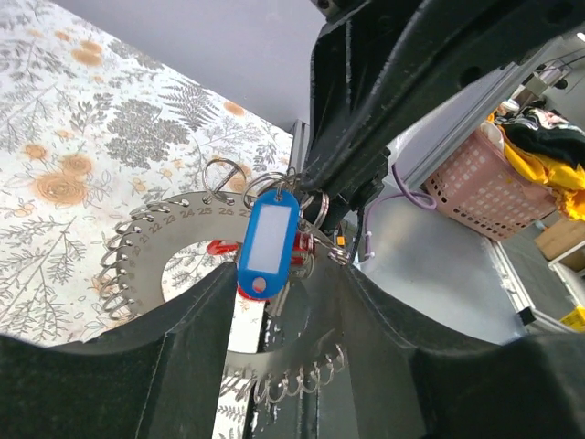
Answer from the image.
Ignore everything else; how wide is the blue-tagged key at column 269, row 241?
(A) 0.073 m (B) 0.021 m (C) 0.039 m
B
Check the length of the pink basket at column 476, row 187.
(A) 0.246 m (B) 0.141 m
A
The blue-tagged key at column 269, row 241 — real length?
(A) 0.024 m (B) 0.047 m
B
